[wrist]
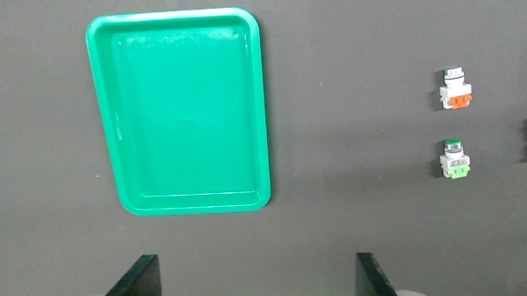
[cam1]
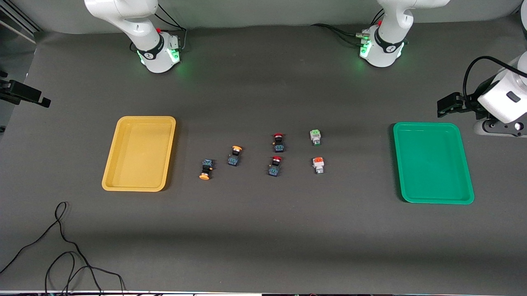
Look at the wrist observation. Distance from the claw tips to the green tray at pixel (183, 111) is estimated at 447 millimetres.
